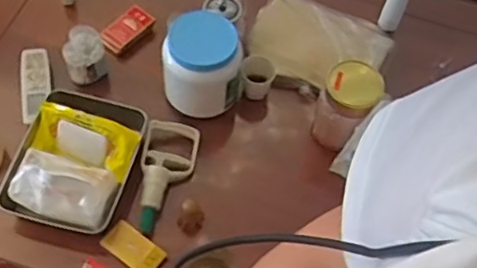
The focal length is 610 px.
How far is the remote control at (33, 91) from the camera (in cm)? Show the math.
Opposite edges: (29, 48), (31, 124)
Actual size across the line of sight ≈ 14.1 cm
Size in pixels = √((31 - 29)² + (124 - 48)²) = 76 px
Depth = focal length × actual size / size in pixels = 610 × 14.1 / 76 = 113.2 cm
